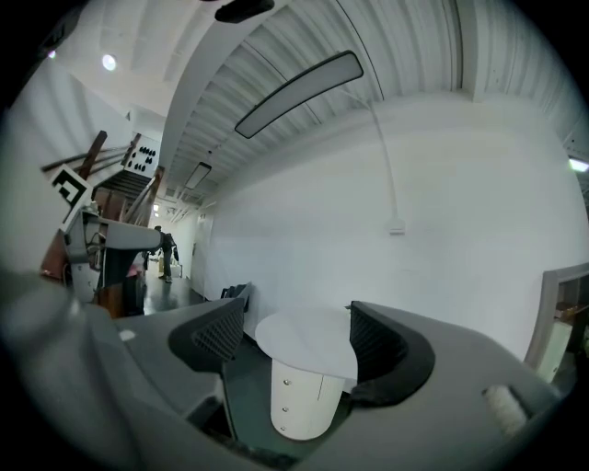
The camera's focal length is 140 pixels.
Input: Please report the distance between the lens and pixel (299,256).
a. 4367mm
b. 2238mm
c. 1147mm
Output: c. 1147mm
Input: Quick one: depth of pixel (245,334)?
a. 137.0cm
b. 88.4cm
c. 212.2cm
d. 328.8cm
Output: a. 137.0cm
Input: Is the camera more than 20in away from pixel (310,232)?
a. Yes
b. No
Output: a. Yes
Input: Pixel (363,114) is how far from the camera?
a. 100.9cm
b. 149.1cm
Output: a. 100.9cm
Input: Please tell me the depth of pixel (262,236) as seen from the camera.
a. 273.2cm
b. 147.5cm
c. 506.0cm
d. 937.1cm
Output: b. 147.5cm
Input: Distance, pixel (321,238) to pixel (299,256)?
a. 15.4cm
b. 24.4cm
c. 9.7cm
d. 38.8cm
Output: b. 24.4cm
